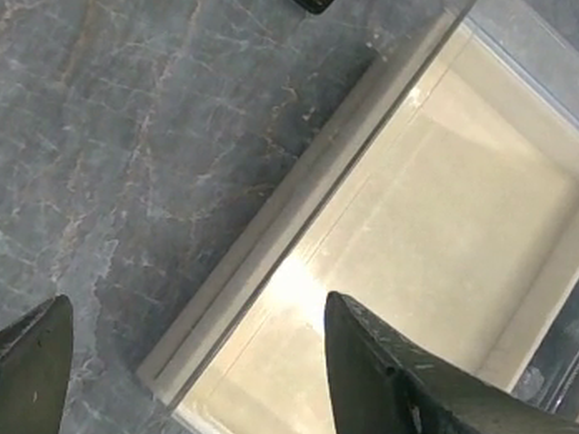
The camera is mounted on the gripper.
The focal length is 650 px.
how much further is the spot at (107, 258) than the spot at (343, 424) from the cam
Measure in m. roughly 0.192 m
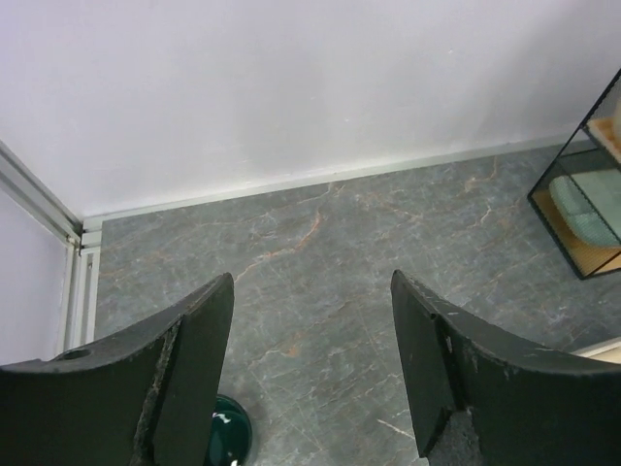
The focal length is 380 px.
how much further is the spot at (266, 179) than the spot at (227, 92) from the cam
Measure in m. roughly 0.151 m
